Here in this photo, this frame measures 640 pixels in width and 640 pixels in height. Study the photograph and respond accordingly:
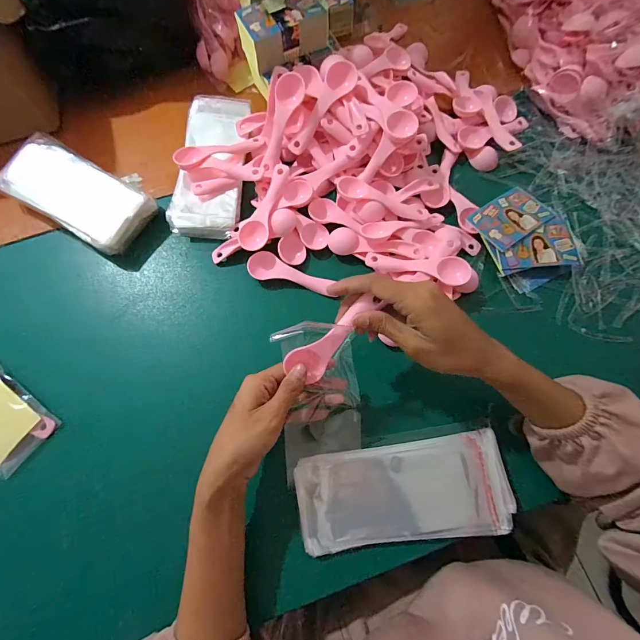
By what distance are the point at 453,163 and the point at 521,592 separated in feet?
1.513

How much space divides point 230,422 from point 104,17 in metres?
0.536

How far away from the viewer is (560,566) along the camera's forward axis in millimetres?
426

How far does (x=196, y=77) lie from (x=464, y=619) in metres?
0.695

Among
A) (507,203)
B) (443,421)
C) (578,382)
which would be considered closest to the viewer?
(578,382)

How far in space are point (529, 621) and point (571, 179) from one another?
0.482 m

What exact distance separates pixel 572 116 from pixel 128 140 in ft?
1.988

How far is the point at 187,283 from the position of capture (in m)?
0.432

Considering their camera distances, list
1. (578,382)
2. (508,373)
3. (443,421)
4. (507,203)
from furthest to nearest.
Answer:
(507,203)
(443,421)
(578,382)
(508,373)

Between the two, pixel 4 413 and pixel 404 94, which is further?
pixel 404 94

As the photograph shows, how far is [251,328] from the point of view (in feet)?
1.525

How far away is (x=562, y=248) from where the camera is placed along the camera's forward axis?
39.5 cm

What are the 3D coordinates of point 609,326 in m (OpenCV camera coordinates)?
(0.318, 0.006, 0.379)

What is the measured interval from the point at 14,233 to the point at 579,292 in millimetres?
696

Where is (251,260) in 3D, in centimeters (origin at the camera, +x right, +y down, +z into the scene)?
(-8.2, -7.1, 39.1)

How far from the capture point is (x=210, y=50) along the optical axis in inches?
18.11

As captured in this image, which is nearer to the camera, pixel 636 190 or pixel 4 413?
pixel 4 413

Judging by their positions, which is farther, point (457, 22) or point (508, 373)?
point (457, 22)

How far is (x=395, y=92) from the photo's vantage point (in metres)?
0.396

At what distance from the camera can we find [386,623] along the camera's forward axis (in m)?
0.316

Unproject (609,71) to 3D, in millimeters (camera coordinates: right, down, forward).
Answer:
(350, -301, 411)

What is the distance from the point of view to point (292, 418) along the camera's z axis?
12.74 inches

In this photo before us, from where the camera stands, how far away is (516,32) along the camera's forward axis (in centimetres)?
48.2
